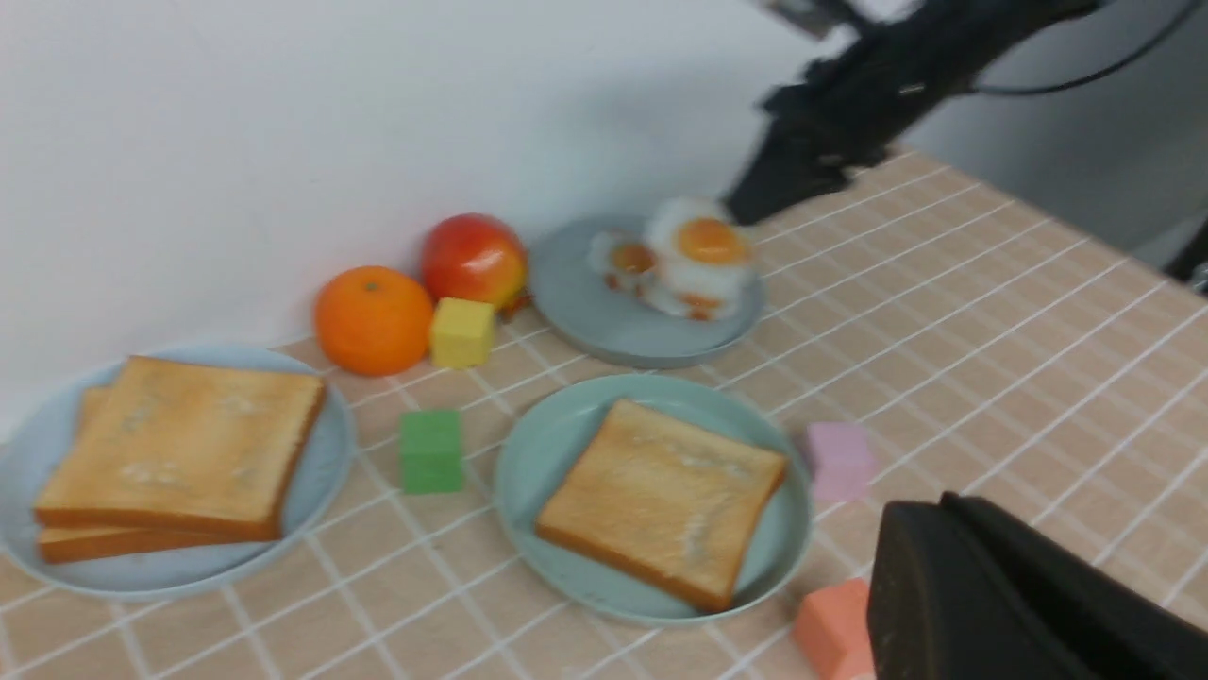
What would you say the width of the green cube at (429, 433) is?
0.035 m
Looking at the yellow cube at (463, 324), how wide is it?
0.043 m
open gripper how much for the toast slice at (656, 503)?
0.113 m
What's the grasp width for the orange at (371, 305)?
0.075 m
